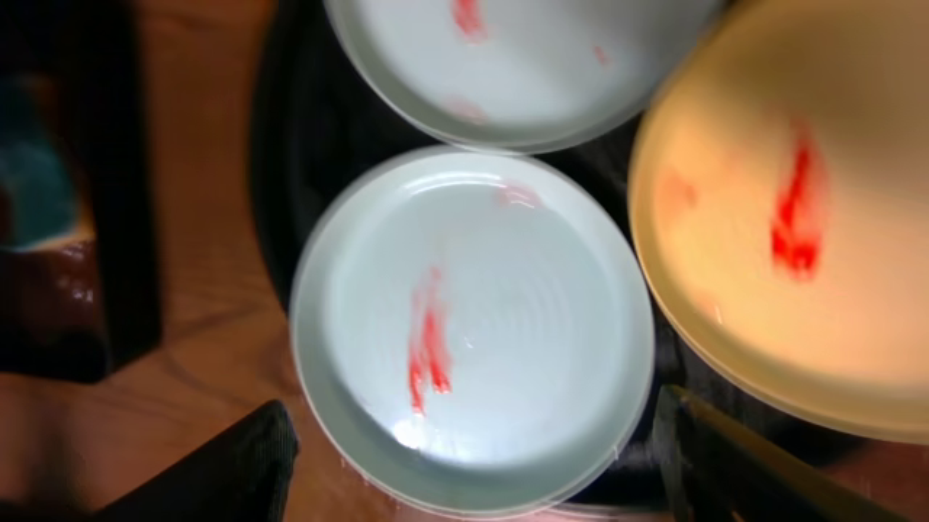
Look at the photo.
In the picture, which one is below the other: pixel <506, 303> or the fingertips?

the fingertips

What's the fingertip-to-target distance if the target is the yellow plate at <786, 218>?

around 0.194 metres

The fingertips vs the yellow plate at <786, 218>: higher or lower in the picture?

lower

